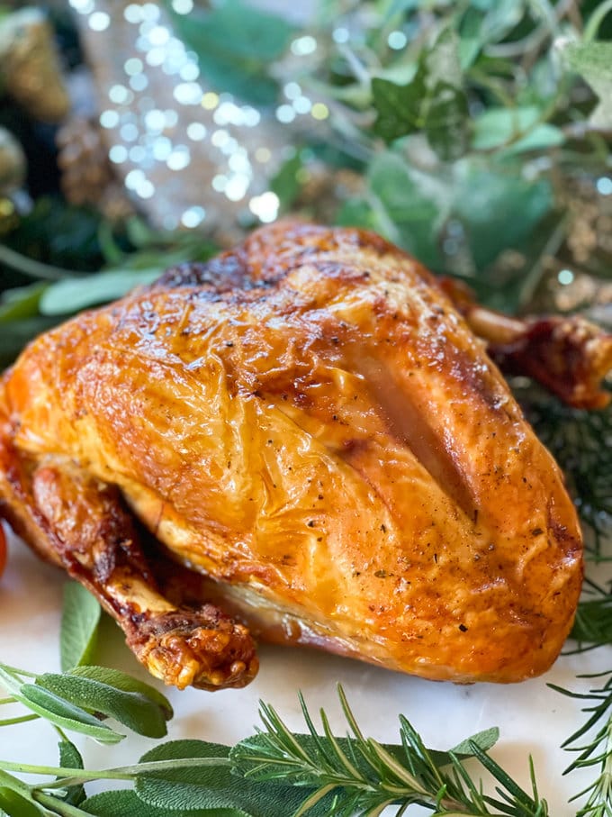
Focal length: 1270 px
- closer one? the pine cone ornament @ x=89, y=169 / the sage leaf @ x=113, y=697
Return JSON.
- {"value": "sage leaf"}
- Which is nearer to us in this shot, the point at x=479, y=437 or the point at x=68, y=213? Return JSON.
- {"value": "point at x=479, y=437"}
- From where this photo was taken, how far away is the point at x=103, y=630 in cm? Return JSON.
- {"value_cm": 46.9}
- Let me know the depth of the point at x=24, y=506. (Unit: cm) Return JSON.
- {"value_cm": 47.9}
